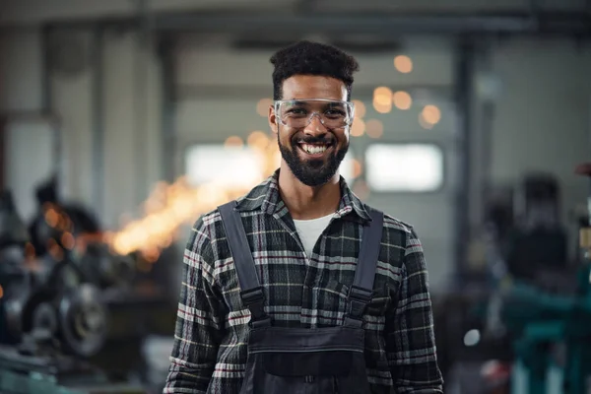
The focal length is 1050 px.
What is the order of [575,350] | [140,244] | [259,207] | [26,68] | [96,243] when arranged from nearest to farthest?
[259,207], [575,350], [96,243], [140,244], [26,68]

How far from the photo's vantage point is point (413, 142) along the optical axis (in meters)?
12.3

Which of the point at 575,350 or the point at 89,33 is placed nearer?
the point at 575,350

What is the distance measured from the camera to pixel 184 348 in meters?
1.74

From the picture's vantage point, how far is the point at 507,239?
28.8ft

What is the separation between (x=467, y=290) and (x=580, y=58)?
150 inches

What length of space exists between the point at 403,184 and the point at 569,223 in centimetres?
201

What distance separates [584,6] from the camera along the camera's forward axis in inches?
472

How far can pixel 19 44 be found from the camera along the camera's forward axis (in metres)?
11.6

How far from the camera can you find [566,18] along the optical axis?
1202cm

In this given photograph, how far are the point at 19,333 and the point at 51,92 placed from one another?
7.72 m

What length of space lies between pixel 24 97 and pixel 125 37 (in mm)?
1386

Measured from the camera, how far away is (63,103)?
11.9m

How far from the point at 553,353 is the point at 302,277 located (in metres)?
4.25

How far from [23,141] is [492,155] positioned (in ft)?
17.7

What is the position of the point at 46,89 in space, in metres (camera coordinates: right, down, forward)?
(-2.80, -1.21, 11.80)

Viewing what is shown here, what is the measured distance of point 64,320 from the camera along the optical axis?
186 inches

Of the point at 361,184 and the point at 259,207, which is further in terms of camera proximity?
the point at 361,184

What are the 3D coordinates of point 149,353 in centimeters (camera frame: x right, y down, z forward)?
(-99, 106, 709)

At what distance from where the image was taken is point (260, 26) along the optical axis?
34.8ft

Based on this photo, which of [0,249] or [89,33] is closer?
[0,249]

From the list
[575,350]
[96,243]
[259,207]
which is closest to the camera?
[259,207]

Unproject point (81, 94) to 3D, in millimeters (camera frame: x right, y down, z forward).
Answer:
(-2446, -1175, 11984)
